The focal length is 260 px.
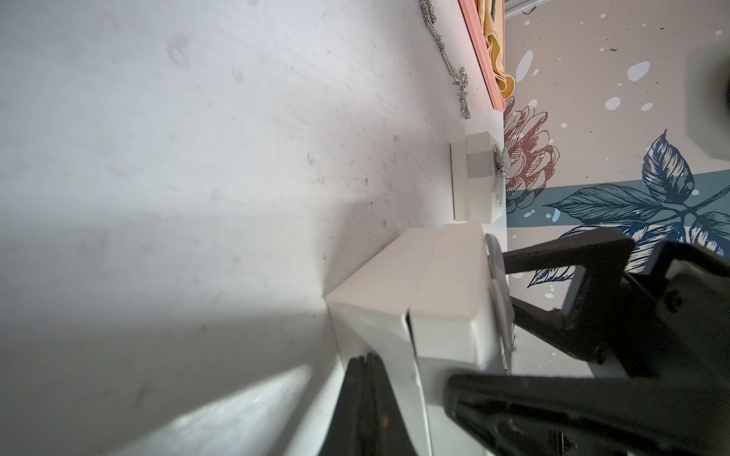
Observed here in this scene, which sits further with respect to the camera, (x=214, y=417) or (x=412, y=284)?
(x=412, y=284)

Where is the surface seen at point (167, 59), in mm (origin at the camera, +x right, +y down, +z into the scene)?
(-44, -34, 57)

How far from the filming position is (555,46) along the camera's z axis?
58.4 centimetres

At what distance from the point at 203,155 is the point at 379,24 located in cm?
11.9

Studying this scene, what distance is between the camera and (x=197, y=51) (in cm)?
6.2

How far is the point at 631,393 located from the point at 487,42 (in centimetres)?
40.3

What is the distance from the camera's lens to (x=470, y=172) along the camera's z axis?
0.752 ft

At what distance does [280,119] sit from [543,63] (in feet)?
2.479

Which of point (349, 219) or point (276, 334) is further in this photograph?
point (349, 219)

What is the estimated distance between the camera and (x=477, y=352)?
0.244 ft

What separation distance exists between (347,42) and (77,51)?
0.296ft

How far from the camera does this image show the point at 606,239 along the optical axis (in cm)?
12.0

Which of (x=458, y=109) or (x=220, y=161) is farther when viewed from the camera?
(x=458, y=109)

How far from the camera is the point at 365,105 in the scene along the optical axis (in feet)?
0.397

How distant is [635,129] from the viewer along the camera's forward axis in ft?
1.684

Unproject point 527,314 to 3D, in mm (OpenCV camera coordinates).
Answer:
(92, 48, 143)

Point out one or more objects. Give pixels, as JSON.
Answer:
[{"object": "grey band", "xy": [480, 166]}]

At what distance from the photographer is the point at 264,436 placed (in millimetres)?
77
